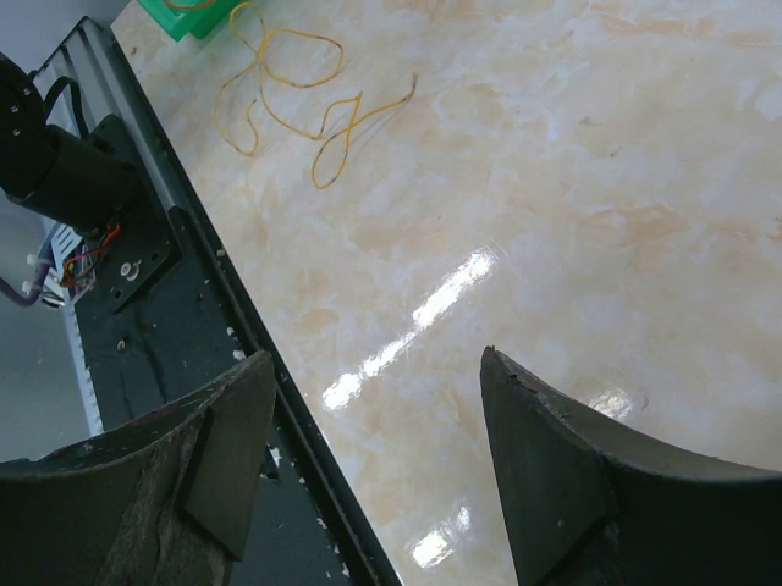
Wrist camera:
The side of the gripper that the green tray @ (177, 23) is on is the left.
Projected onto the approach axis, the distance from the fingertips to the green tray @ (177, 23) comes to 0.320 m.
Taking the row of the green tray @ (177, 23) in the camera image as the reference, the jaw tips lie below it.
